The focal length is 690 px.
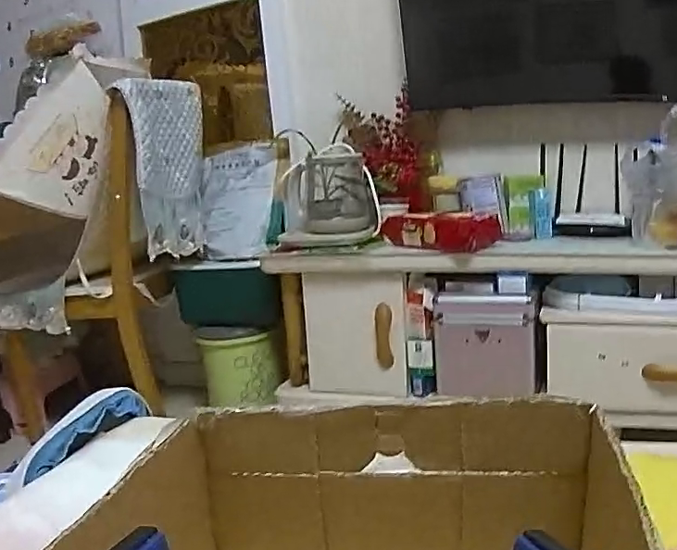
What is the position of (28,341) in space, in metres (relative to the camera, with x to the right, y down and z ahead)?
(-0.764, 0.144, 1.586)

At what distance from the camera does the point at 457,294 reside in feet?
4.274

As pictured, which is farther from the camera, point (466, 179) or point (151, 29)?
point (151, 29)

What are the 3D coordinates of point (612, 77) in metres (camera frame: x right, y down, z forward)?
(0.566, -0.429, 1.337)

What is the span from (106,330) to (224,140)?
0.608m

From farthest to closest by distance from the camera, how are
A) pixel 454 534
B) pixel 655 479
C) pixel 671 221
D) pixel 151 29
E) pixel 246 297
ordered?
pixel 151 29, pixel 246 297, pixel 671 221, pixel 655 479, pixel 454 534

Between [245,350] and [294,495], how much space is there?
1219mm

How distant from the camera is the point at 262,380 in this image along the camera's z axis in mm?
1568

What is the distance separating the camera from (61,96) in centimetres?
131.5

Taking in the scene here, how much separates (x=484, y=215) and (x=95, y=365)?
46.77 inches

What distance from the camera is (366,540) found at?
0.343m

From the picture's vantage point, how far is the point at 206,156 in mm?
1727

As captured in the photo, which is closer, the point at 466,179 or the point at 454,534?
the point at 454,534

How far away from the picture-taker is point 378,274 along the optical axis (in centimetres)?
137.3

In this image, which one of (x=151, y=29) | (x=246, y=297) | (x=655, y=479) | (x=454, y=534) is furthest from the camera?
(x=151, y=29)

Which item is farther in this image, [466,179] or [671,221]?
[466,179]

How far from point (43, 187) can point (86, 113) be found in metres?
0.179

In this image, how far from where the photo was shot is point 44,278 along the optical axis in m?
1.489

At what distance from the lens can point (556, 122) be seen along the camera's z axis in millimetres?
1443

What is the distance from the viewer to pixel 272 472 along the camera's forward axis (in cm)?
35.1

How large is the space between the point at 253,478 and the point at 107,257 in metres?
1.226

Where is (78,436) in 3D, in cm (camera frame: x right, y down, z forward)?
(-22.8, 13.6, 56.5)

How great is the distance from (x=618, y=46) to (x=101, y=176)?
3.652 ft
